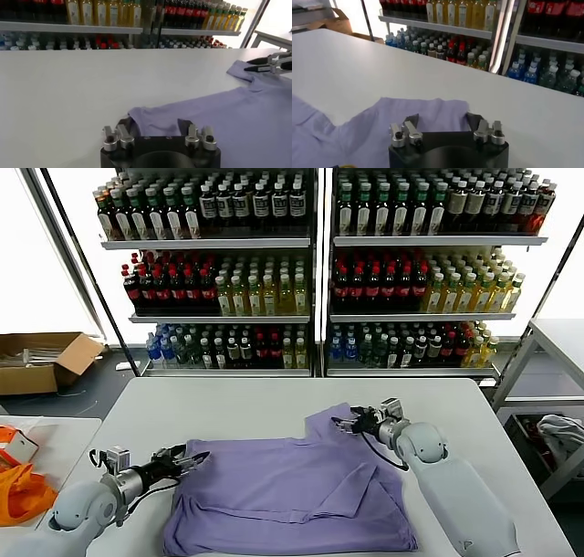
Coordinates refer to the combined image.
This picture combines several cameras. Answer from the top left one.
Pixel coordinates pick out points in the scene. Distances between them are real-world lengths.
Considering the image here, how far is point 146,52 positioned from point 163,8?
0.522m

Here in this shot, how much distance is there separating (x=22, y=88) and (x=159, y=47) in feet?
3.488

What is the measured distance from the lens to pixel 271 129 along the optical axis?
27.1 cm

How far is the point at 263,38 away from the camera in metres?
1.195

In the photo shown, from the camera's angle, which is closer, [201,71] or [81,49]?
[201,71]

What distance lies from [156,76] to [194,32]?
3.124 ft

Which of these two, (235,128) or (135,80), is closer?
(235,128)

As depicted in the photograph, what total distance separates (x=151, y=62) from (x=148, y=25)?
605 millimetres

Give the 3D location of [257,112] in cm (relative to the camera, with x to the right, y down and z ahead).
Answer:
(22.7, 5.4, 30.4)

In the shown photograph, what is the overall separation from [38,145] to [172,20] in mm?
1084

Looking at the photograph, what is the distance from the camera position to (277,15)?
6.837 ft

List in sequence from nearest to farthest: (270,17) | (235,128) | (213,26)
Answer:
(235,128)
(213,26)
(270,17)

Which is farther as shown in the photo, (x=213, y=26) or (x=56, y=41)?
(x=213, y=26)

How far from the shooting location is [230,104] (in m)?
0.311

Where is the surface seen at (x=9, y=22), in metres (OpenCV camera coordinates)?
(-0.641, -0.299, 0.703)

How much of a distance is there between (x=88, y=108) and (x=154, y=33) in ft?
2.633

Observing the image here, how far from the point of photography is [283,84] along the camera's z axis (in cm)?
43.8

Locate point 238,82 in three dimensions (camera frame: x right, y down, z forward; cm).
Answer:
(24.8, -1.1, 40.2)

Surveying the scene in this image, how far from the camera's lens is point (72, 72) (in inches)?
12.67

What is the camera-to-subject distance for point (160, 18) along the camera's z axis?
89.5 cm

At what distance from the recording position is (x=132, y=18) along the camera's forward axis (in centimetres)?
94.3

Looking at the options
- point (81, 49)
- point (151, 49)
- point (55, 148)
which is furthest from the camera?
point (81, 49)

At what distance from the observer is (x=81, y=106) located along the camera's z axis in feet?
0.816
